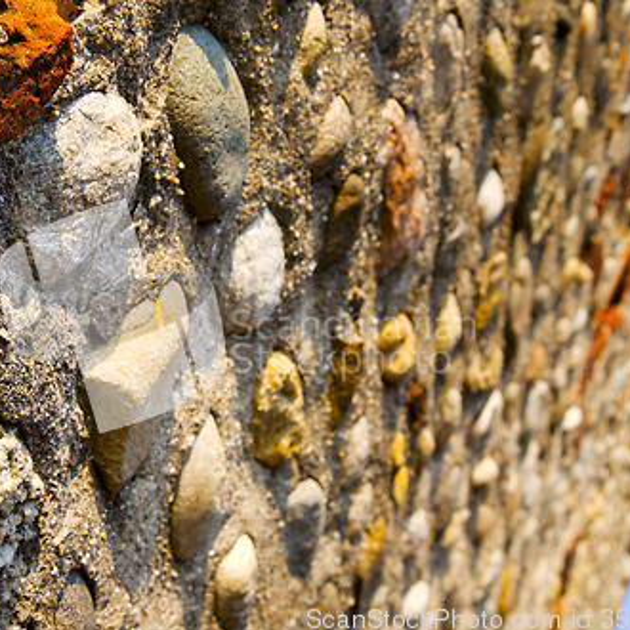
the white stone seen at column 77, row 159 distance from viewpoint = 408 mm
